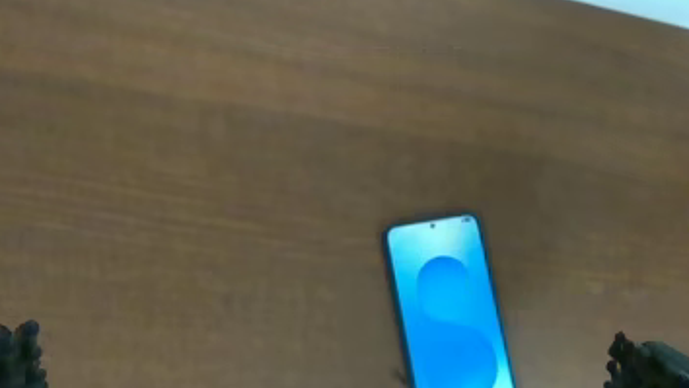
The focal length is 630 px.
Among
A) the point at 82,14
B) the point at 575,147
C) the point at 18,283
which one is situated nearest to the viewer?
the point at 18,283

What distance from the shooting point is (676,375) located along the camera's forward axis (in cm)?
8.8

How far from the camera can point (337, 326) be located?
44.0cm

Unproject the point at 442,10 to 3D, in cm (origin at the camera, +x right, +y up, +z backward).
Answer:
(8.1, 15.2, -51.4)

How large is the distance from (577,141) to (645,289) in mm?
131

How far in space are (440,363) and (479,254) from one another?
0.083 meters

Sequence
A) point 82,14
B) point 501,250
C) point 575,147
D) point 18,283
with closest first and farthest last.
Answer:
point 18,283 < point 82,14 < point 501,250 < point 575,147

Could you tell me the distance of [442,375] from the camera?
44.7cm

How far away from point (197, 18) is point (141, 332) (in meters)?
0.220

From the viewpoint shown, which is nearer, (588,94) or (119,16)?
(119,16)

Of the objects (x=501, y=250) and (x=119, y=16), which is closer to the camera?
(x=119, y=16)

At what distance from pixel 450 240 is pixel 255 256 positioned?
142mm

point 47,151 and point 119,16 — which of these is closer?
point 47,151

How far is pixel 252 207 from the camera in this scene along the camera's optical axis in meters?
0.438

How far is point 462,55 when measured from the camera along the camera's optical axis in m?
0.511

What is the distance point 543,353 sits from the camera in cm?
48.2

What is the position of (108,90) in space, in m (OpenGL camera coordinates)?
(-0.161, 0.070, -0.423)

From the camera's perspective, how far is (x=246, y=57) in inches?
17.98

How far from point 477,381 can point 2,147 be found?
35.4cm

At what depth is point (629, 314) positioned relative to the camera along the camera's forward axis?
511mm

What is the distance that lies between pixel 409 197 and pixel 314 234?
79mm

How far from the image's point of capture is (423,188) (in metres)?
0.479

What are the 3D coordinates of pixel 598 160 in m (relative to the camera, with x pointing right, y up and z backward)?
(0.213, 0.028, -0.531)
